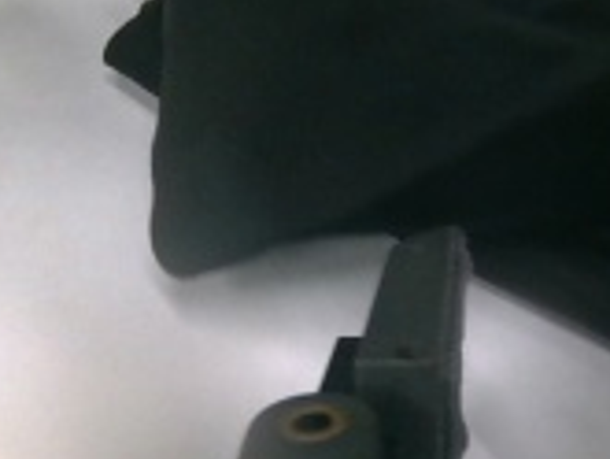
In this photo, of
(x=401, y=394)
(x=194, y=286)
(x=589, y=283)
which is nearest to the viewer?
(x=401, y=394)

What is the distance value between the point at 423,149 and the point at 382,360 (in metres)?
0.050

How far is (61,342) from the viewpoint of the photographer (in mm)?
134

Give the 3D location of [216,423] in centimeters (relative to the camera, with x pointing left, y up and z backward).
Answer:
(1.2, -2.8, -12.2)

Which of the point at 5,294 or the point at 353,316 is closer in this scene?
the point at 353,316

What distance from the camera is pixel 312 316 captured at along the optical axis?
112mm

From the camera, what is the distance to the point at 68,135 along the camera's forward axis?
155 millimetres

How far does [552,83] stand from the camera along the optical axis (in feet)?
0.358

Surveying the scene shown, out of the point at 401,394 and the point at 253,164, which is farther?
the point at 253,164

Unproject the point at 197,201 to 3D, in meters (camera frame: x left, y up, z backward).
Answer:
(0.014, 0.004, -0.115)

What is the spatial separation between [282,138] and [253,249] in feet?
0.052

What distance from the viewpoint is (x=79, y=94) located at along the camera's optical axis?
0.159 meters

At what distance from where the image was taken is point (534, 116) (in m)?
0.108

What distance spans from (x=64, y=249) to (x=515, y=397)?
0.077 meters

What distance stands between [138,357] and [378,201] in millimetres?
45

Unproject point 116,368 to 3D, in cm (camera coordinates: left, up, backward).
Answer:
(2.7, -2.1, -13.0)

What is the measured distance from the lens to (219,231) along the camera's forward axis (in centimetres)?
11.5

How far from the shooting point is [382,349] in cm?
7.1

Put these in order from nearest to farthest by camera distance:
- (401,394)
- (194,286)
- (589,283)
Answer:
(401,394) < (589,283) < (194,286)

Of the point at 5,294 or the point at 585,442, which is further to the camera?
the point at 5,294

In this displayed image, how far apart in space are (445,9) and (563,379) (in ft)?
0.187

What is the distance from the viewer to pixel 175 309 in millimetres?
130

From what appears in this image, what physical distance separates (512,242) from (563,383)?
0.068 ft
